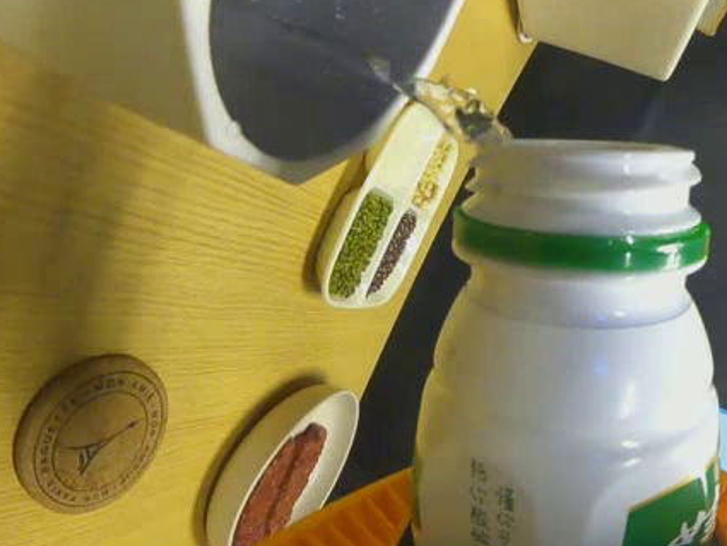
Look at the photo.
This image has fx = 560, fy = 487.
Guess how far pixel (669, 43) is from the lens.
391mm

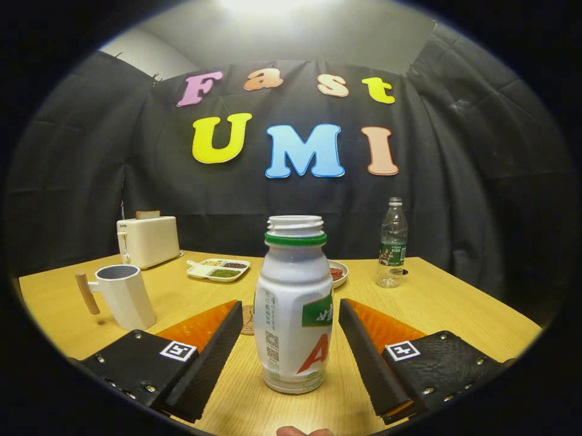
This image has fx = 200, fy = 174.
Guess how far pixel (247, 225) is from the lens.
824mm

